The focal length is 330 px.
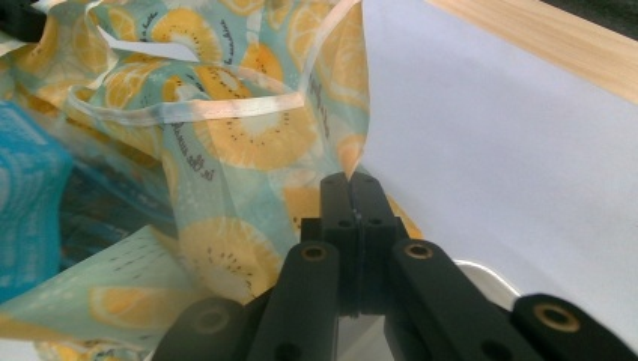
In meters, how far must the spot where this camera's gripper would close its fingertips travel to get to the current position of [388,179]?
0.143

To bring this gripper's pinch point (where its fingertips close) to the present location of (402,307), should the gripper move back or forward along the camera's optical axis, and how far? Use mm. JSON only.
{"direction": "back", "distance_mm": 43}

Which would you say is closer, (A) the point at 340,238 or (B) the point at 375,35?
(A) the point at 340,238

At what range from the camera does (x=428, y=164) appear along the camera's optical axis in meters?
0.245

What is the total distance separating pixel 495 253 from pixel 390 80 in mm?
158

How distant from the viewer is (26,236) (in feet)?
0.360

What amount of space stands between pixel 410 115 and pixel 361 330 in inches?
6.47

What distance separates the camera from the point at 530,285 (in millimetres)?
203

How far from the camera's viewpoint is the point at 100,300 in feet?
0.287

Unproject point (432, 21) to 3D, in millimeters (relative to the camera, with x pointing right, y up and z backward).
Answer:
(102, 142, -291)

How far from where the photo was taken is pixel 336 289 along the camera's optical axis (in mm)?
60

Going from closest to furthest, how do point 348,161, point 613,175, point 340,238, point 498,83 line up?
point 340,238
point 348,161
point 613,175
point 498,83

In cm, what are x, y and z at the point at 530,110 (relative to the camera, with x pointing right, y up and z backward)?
(15.8, 5.2, -24.2)

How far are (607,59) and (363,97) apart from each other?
24.8cm

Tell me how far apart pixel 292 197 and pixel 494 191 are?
0.164 m

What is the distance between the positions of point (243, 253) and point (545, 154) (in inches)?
8.76

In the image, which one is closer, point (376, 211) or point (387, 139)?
point (376, 211)

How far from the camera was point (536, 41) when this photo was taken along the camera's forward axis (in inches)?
10.54

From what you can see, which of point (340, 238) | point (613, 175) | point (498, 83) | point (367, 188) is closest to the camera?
point (340, 238)

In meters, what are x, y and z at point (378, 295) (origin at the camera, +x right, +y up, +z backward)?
(0.015, -0.029, -0.082)

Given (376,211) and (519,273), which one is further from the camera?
(519,273)

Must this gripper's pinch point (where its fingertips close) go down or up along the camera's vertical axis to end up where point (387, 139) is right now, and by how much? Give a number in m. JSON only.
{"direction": "up", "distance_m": 0.039}

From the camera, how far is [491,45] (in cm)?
26.9

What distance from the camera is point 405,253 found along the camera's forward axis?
0.071m

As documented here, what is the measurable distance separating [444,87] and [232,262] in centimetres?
22.6

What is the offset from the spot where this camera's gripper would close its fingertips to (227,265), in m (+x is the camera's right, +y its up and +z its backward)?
(-0.040, -0.023, -0.001)

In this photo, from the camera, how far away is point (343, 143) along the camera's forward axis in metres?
0.128
